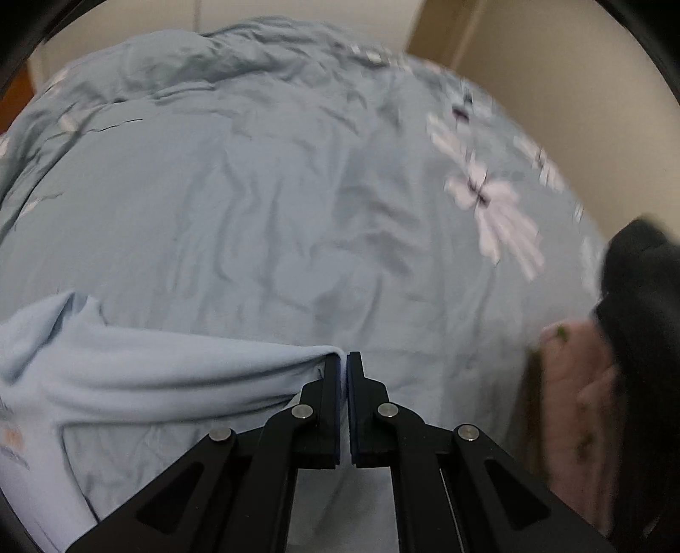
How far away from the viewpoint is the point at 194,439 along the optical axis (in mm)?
120

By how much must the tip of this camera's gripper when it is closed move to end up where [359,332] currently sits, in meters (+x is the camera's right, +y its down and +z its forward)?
(0.012, -0.011, 0.035)

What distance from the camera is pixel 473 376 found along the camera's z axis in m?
0.165

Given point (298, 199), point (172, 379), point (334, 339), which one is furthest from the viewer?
point (298, 199)

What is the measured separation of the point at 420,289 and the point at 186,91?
535 millimetres

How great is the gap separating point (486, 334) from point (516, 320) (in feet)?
0.144

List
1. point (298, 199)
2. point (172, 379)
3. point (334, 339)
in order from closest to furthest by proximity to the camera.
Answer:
point (172, 379) → point (334, 339) → point (298, 199)

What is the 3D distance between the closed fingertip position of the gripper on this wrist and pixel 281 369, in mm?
31

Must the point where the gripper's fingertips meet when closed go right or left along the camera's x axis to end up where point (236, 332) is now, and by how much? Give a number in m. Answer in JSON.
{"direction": "left", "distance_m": 0.065}

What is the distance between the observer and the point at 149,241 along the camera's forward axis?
0.609 feet

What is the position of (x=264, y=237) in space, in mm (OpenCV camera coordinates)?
(-57, -42, 192)

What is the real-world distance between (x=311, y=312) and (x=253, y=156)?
0.629ft

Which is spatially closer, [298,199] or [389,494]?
[389,494]

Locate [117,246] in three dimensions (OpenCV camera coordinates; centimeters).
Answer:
(-21.1, -4.3, 17.9)

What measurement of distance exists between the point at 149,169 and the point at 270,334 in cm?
26.3

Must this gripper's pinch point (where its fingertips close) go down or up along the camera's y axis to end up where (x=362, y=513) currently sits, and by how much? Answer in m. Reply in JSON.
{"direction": "down", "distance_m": 0.105}

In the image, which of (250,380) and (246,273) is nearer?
(250,380)

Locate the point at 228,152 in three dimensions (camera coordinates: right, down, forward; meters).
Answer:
(-0.123, -0.157, 0.244)

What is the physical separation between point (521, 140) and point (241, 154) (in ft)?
2.099

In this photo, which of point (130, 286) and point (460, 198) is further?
point (460, 198)

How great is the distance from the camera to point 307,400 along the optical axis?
0.089 meters

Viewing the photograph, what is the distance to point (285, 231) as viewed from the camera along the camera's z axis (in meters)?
0.194

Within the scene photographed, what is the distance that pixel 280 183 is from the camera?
22.5cm

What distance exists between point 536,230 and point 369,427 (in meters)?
0.344

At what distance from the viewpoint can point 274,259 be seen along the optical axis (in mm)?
181

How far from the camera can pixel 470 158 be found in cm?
30.2

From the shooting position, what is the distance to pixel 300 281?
0.567 feet
